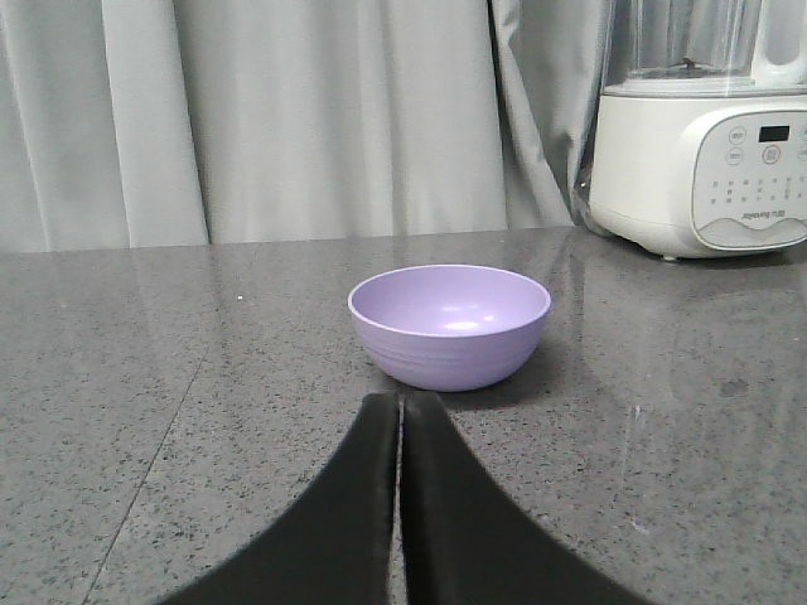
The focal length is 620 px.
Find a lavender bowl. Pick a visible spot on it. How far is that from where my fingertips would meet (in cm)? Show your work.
Where the fingertips would meet: pixel (402, 437), depth ≈ 12.0 cm
Lavender bowl: pixel (452, 343), depth ≈ 35.0 cm
Ahead = object depth − fingertip depth = 35.0 − 12.0 = 23.0 cm
Right of the fingertips ≈ 2.8 cm
Down from the fingertips ≈ 0.4 cm
Total distance = √(ahead² + right² + down²) = √(23.0² + 2.8² + 0.4²) = 23.2 cm
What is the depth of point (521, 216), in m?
0.804
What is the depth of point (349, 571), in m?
0.063
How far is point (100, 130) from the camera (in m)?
0.726
